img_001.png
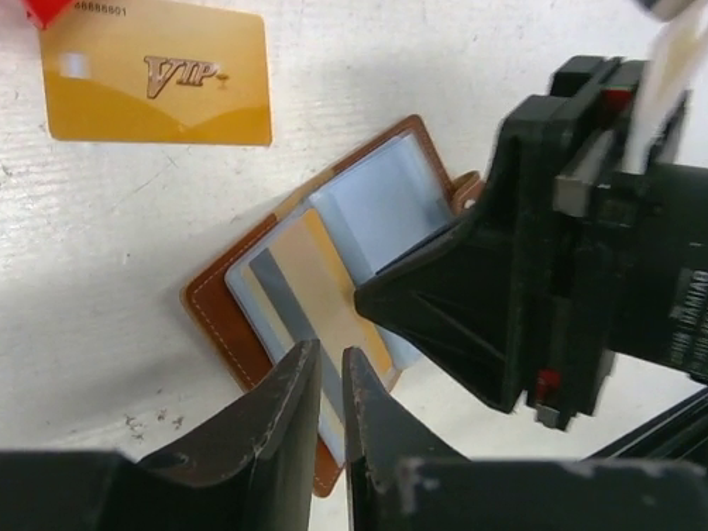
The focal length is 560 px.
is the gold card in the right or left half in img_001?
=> left
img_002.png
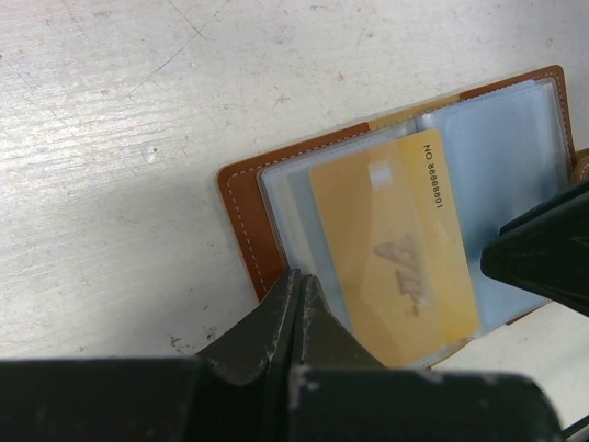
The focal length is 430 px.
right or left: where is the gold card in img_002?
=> right
